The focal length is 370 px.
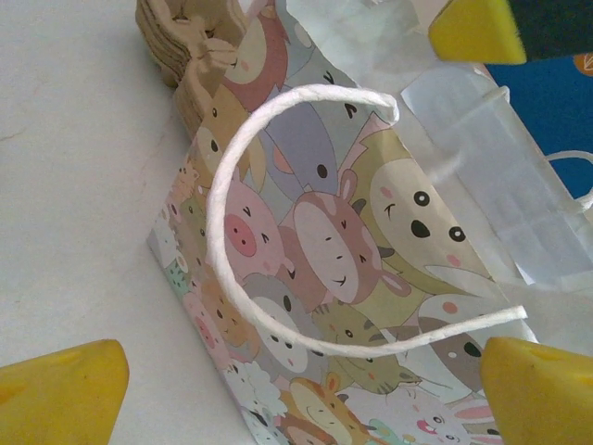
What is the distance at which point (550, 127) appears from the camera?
0.622 meters

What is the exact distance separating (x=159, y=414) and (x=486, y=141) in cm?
30.7

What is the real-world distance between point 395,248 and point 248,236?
0.297ft

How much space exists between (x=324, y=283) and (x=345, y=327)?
24mm

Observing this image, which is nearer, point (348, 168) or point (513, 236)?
point (348, 168)

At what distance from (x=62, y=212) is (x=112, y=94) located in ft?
0.477

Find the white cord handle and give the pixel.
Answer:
[220,234]

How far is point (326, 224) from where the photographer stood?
0.162 meters

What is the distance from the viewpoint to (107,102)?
372mm

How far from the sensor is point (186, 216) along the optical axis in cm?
25.0

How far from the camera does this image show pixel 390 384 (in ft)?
0.557

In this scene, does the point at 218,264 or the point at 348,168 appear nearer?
the point at 218,264

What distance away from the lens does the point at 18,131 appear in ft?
1.035

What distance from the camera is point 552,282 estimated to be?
0.222 m

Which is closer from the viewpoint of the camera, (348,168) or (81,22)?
(348,168)

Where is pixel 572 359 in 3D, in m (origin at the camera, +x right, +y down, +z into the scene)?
(0.058, 0.029, 0.076)

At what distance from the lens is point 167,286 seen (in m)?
0.329

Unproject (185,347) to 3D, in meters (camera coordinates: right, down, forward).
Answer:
(-0.097, 0.109, 0.315)
